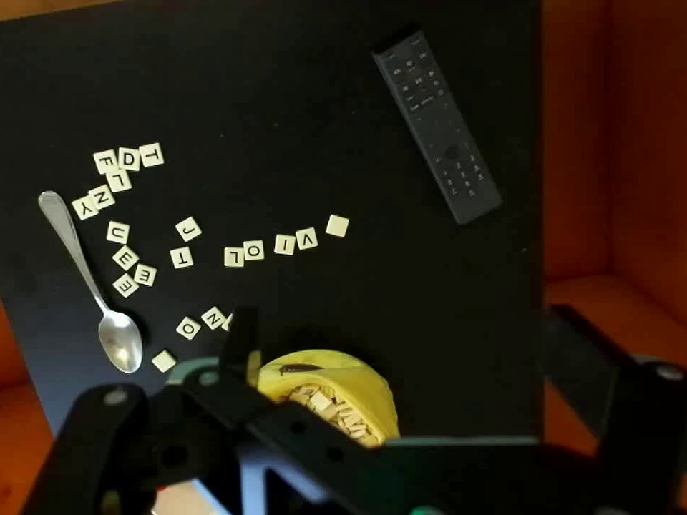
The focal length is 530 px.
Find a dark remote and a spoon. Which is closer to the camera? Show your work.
Dark remote: pixel (440, 128), depth ≈ 46.3 cm
Spoon: pixel (120, 339), depth ≈ 53.0 cm
Depths: 46.3 < 53.0
Answer: dark remote
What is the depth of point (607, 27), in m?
0.851
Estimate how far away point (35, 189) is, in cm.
48.7
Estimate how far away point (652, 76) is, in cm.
79.3
